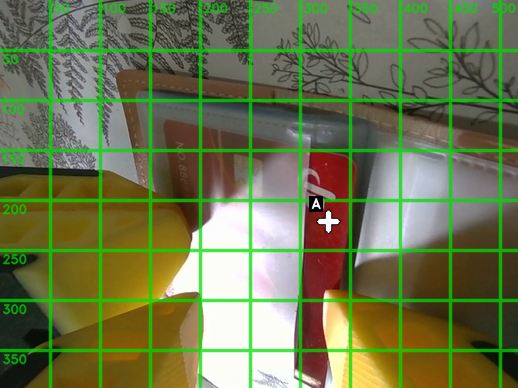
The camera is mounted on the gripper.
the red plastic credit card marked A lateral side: right
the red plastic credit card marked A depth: 8.8 cm
